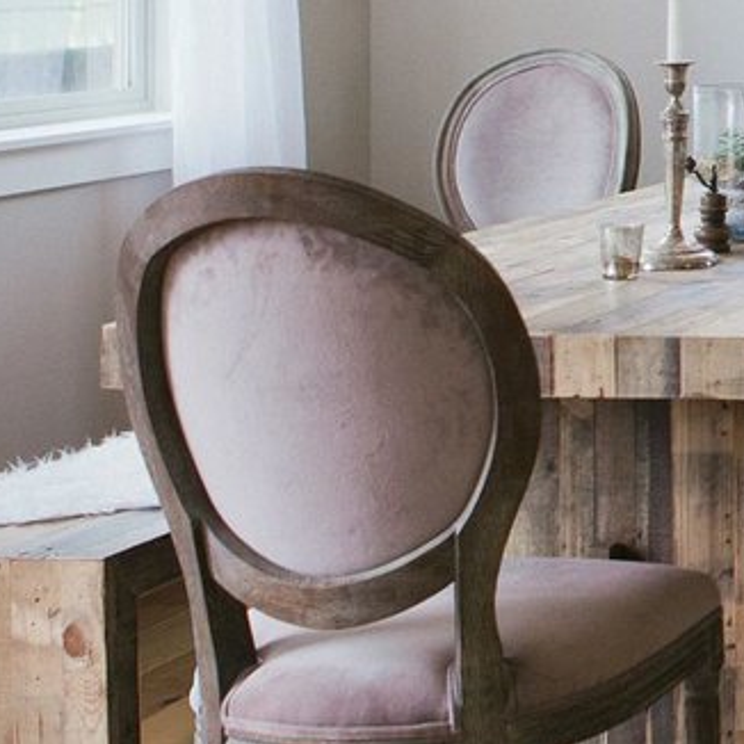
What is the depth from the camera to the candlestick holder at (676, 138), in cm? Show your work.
Edge pixels: (680, 60), (680, 271)
True span parallel to the image plane ≈ 27.9 cm
Span in the image = 271 - 60 = 211 px
Focal length ≈ 2640 px
Distance = focal length × true span / span in the image = 2640 × 27.9 / 211 = 349.1 cm
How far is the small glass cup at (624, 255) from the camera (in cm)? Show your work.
Edge pixels: (621, 223), (621, 281)
True span parallel to the image plane ≈ 7.4 cm
Span in the image = 281 - 223 = 58 px
Distance = focal length × true span / span in the image = 2640 × 7.4 / 58 = 336.8 cm
